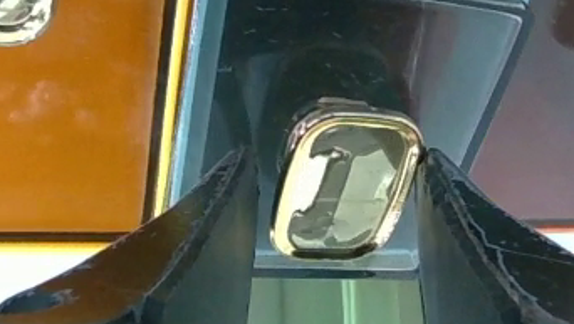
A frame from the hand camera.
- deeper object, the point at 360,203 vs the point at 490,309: the point at 360,203
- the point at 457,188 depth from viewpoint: 4.5 inches
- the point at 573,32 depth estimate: 6.9 inches
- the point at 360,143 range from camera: 5.4 inches
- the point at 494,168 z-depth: 8.1 inches
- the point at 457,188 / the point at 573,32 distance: 3.3 inches
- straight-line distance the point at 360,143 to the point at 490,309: 2.6 inches
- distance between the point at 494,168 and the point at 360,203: 3.0 inches
